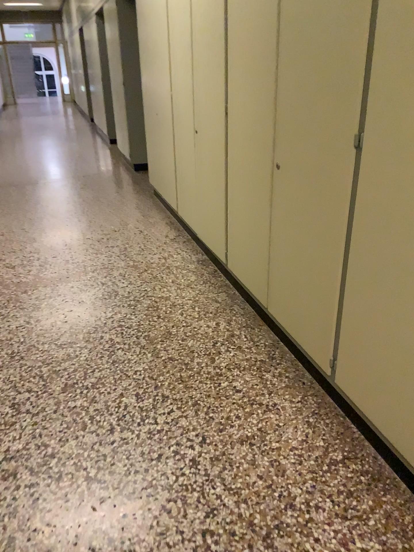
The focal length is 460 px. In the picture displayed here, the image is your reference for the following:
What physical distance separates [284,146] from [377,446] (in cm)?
131

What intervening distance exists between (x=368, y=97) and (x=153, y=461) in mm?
1526

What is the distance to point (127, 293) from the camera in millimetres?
3105

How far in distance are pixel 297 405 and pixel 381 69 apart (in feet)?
4.55

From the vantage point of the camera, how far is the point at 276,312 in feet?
8.05

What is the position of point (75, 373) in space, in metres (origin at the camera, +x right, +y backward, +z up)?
(-0.66, -2.31, -0.52)

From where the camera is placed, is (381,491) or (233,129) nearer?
(381,491)

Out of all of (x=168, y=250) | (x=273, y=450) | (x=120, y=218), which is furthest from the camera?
(x=120, y=218)

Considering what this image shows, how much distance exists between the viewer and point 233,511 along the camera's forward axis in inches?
61.9

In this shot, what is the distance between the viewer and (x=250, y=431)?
191 centimetres

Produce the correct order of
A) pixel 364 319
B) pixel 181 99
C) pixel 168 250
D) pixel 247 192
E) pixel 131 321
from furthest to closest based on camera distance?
pixel 168 250
pixel 181 99
pixel 131 321
pixel 247 192
pixel 364 319

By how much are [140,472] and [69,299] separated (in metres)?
1.57

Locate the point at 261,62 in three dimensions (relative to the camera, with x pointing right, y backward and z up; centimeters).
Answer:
(27, -221, 100)

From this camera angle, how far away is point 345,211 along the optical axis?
1.68m

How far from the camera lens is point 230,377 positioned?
2.25m

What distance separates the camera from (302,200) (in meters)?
1.99

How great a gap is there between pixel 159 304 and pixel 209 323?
41 centimetres

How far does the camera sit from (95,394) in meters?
2.15

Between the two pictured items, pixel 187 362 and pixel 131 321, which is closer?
pixel 187 362

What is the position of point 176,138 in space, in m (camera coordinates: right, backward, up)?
(-0.24, -3.82, 1.10)

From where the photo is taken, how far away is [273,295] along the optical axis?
244 centimetres

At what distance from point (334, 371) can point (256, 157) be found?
1.15 m

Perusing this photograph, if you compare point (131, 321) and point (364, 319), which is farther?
point (131, 321)
